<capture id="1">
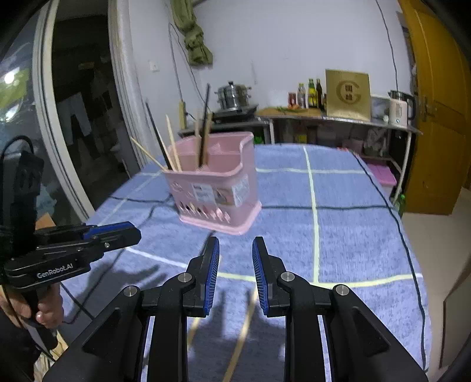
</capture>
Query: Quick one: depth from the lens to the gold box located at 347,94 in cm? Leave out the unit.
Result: 78.9
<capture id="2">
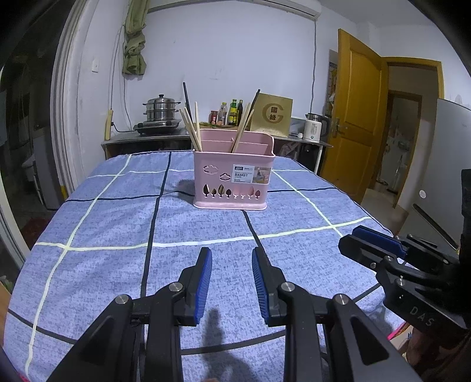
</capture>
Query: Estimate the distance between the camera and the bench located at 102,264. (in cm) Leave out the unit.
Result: 19.1
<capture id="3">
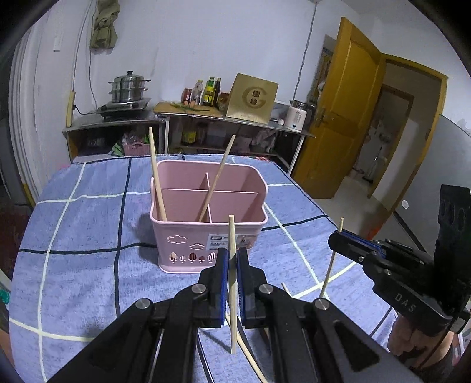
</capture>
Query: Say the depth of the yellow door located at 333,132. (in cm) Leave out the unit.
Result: 139.0
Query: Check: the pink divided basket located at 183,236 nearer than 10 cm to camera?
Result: no
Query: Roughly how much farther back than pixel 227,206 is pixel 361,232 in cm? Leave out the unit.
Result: 139.4
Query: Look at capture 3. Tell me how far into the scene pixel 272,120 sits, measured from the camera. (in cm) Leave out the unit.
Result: 131.6
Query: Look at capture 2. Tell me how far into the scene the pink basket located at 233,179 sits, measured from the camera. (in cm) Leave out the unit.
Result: 32.4
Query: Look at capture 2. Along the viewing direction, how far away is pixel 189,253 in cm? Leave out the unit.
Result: 23.9
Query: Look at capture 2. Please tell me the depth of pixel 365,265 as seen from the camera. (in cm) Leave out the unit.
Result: 10.6
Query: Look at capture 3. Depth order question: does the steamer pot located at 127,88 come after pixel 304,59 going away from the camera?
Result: no
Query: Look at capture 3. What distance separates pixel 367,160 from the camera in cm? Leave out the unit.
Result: 298.0
